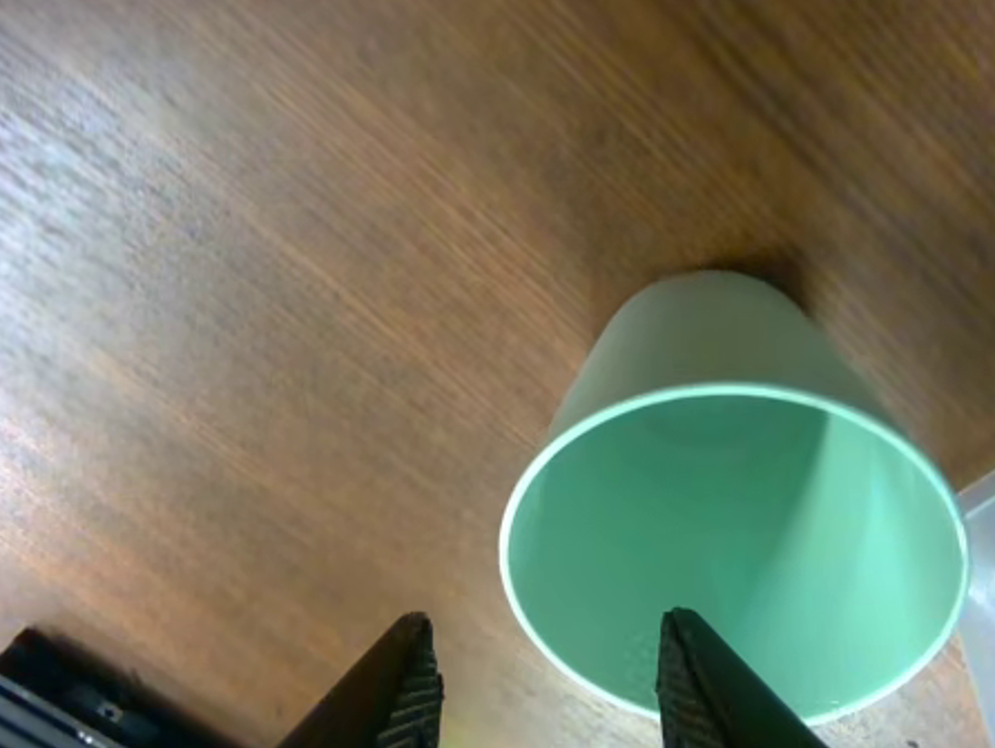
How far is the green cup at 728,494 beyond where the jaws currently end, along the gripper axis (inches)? 3.2 in
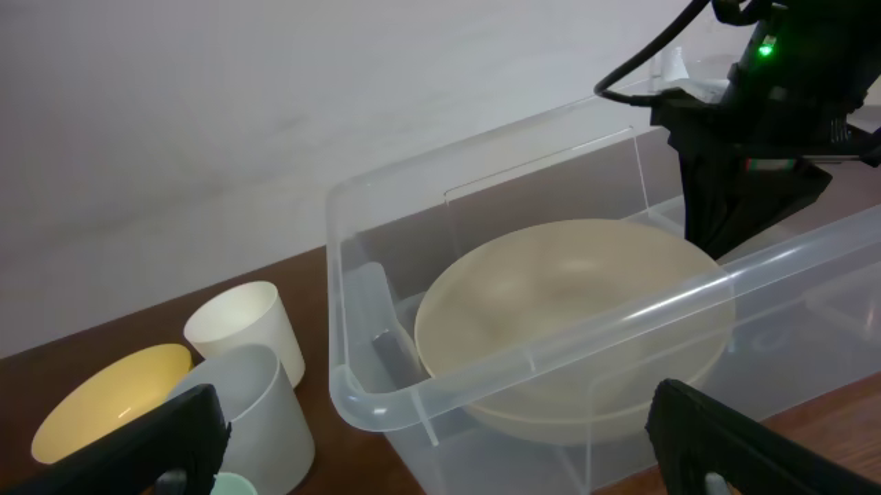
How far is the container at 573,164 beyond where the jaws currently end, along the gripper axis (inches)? 13.5 in
